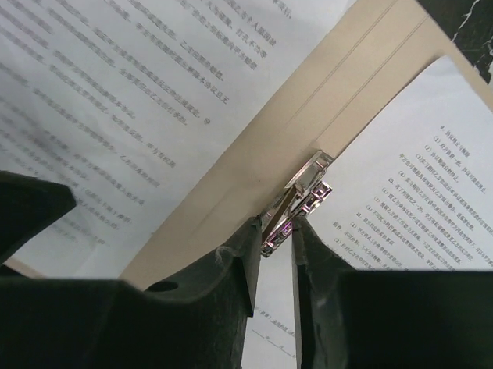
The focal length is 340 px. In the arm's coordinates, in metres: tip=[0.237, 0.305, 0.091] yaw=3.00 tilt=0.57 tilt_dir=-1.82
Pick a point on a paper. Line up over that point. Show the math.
Paper: pixel (117, 83)
Where the gripper would land: (270, 175)
Gap right in the picture: about -0.088 m
Gap up in the picture: about 0.059 m
Picture right, in the arm's axes = (cos(yaw), sin(yaw)) = (cos(3.00), sin(3.00)) = (-0.990, 0.141)
Picture up, in the arm's axes = (-sin(yaw), cos(yaw)) = (-0.141, -0.990)
Move = gap right * picture right + gap up * picture up = -0.088 * (-0.990, 0.141) + 0.059 * (-0.141, -0.990) = (0.079, -0.071) m
New position = tip + move = (0.237, 0.305) + (0.079, -0.071) = (0.316, 0.234) m
Distance to move = sqrt(0.079^2 + (-0.071)^2) = 0.106 m
Lined up already (within 0.02 m)? 0.106 >= 0.02, so no
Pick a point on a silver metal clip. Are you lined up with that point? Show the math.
Silver metal clip: pixel (306, 191)
Where the gripper would land: (270, 175)
Gap right in the picture: about 0.024 m
Gap up in the picture: about -0.012 m
Picture right, in the arm's axes = (cos(yaw), sin(yaw)) = (cos(3.00), sin(3.00)) = (-0.990, 0.141)
Picture up, in the arm's axes = (-sin(yaw), cos(yaw)) = (-0.141, -0.990)
Move = gap right * picture right + gap up * picture up = 0.024 * (-0.990, 0.141) + (-0.012) * (-0.141, -0.990) = (-0.022, 0.015) m
New position = tip + move = (0.237, 0.305) + (-0.022, 0.015) = (0.215, 0.320) m
Distance to move = sqrt((-0.022)^2 + 0.015^2) = 0.027 m
Lined up (within 0.02 m)? 0.027 >= 0.02, so no
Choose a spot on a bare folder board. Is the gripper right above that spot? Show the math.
Bare folder board: pixel (387, 40)
Where the gripper would land: (270, 175)
Gap right in the picture: about 0.072 m
Gap up in the picture: about 0.083 m
Picture right, in the arm's axes = (cos(yaw), sin(yaw)) = (cos(3.00), sin(3.00)) = (-0.990, 0.141)
Picture up, in the arm's axes = (-sin(yaw), cos(yaw)) = (-0.141, -0.990)
Move = gap right * picture right + gap up * picture up = 0.072 * (-0.990, 0.141) + 0.083 * (-0.141, -0.990) = (-0.083, -0.072) m
New position = tip + move = (0.237, 0.305) + (-0.083, -0.072) = (0.154, 0.233) m
Distance to move = sqrt((-0.083)^2 + (-0.072)^2) = 0.110 m
Lined up (within 0.02 m)? 0.110 >= 0.02, so no
